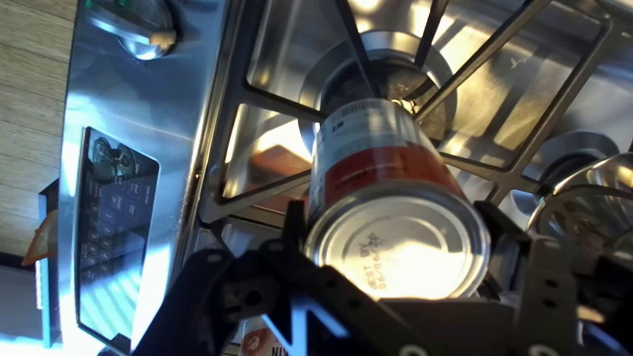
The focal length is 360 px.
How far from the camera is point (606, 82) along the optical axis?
347mm

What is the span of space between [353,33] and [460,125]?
0.171m

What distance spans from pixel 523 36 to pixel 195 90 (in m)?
0.292

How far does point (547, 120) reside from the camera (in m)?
0.294

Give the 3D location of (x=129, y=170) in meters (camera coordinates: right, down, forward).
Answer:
(-0.184, -0.008, 0.352)

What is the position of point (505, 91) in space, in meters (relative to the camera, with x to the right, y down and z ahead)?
(0.182, -0.086, 0.356)

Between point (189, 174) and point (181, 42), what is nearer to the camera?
point (181, 42)

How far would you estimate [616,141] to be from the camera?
382mm

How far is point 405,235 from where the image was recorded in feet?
0.452

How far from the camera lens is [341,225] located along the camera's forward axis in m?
0.136

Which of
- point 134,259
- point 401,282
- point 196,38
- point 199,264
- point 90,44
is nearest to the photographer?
point 199,264

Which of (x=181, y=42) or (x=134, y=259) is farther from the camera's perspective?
(x=134, y=259)

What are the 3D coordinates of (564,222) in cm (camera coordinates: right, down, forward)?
(21.0, 3.7, 31.2)

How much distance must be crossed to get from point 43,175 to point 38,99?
317mm

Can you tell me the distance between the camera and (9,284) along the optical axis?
59.24 inches

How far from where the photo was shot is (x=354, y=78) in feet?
1.020

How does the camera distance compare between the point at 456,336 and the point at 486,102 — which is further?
the point at 486,102

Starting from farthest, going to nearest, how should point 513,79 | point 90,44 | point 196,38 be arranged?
1. point 513,79
2. point 90,44
3. point 196,38

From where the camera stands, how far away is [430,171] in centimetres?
14.2

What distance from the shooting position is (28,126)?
1314 mm

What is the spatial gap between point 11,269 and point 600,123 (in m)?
2.048

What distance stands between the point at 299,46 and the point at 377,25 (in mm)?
72

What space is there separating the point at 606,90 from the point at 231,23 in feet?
1.160
